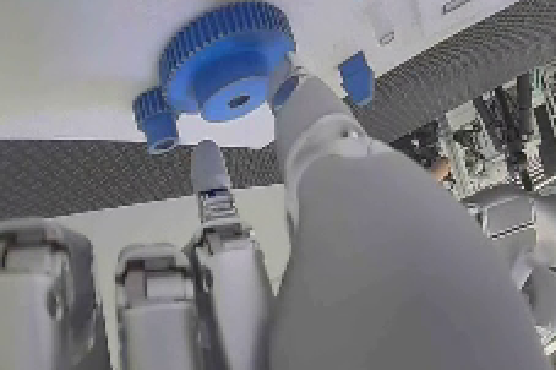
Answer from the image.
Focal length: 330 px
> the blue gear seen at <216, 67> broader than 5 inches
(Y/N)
N
